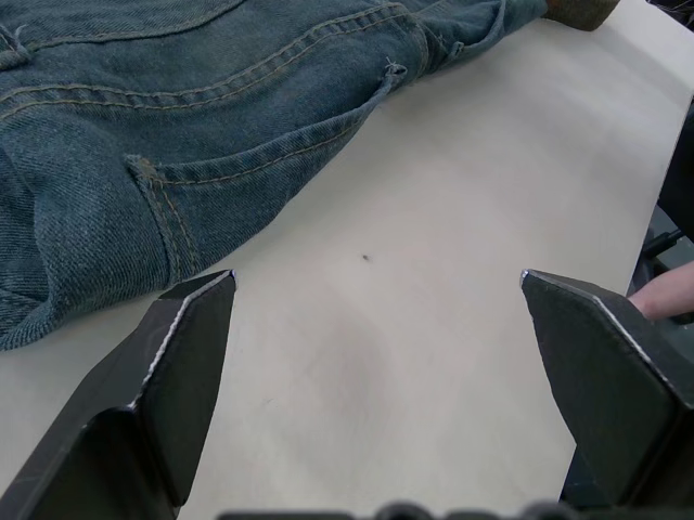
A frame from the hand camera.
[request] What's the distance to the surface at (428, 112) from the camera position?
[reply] ~10.3 in
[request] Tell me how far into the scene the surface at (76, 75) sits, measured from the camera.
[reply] ~6.4 in
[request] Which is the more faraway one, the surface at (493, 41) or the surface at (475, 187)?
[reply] The surface at (493, 41)
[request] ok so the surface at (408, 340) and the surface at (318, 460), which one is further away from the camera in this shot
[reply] The surface at (408, 340)
